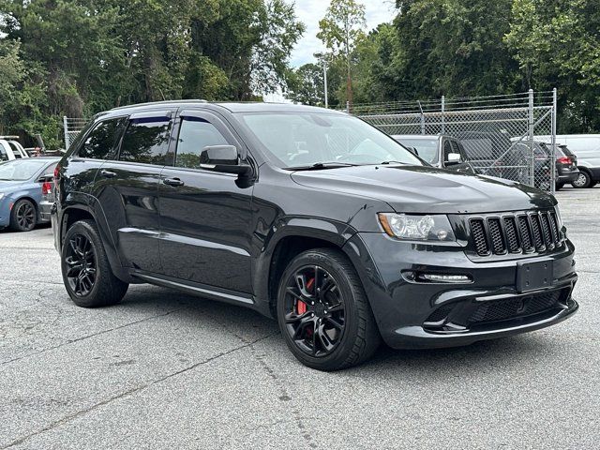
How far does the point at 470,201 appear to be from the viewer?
14.0 ft

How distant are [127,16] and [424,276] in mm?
40871

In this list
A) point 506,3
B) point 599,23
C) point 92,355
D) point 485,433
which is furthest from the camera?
point 506,3

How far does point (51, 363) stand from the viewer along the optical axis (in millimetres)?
4883

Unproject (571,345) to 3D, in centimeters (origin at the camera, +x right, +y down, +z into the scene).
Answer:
(191, 85, 496)

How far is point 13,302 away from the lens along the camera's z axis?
22.9 ft

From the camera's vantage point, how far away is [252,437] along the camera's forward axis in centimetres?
352

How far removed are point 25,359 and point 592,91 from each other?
103ft

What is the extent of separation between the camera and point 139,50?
43.7m

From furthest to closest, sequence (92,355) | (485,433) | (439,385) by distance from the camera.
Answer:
1. (92,355)
2. (439,385)
3. (485,433)

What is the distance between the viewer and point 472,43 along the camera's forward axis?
37906mm

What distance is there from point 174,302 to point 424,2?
125 ft

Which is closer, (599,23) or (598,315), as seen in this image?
(598,315)

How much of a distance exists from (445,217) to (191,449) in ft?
6.34

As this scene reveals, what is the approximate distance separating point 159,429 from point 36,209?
11.9m

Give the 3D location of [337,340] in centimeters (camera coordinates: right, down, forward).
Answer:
(23, 72, 439)

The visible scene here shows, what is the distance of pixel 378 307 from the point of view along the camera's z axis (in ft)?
13.7

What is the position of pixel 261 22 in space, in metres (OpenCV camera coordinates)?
(-2.99, -15.61, 54.28)

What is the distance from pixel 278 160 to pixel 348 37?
7350cm

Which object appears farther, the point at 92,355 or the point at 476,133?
the point at 476,133

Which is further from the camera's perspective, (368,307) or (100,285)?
(100,285)

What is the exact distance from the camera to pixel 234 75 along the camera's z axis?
55344 mm

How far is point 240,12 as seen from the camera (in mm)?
52000
